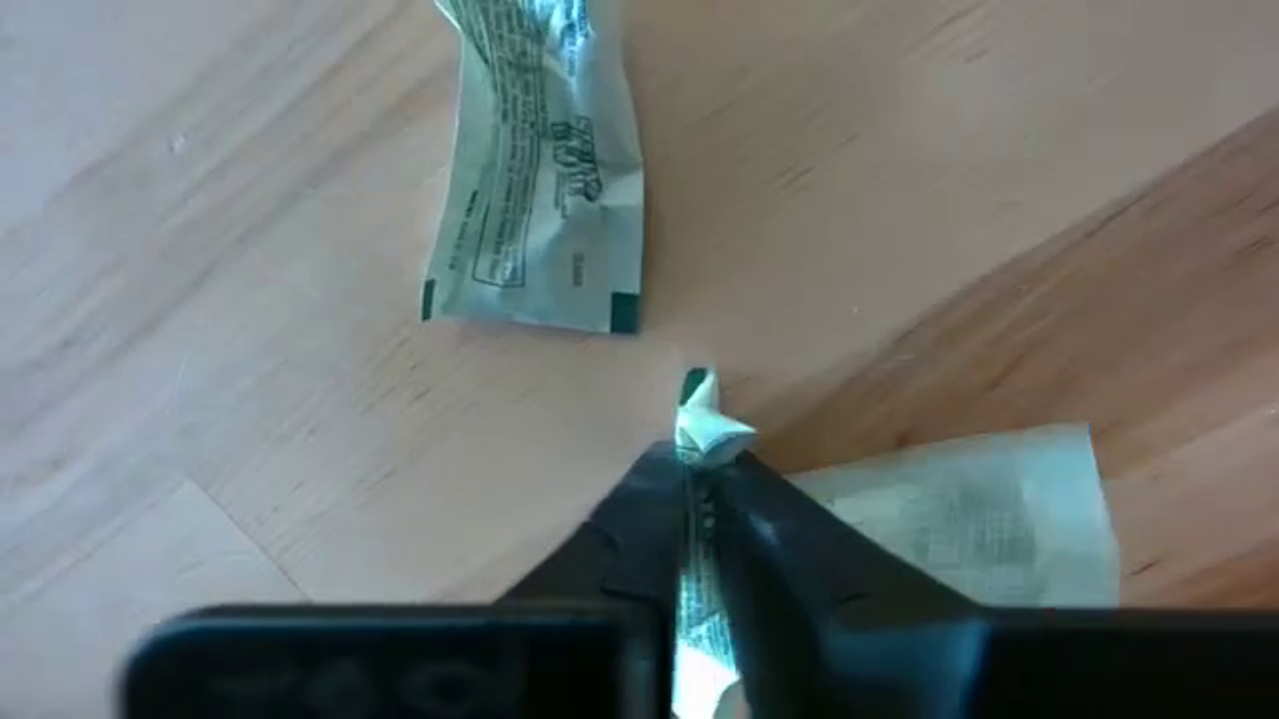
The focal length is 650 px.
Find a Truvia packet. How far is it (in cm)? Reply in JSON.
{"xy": [540, 242], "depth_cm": 9.2}
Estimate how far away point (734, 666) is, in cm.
10.8
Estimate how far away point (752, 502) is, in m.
0.084
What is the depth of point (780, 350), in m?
0.100
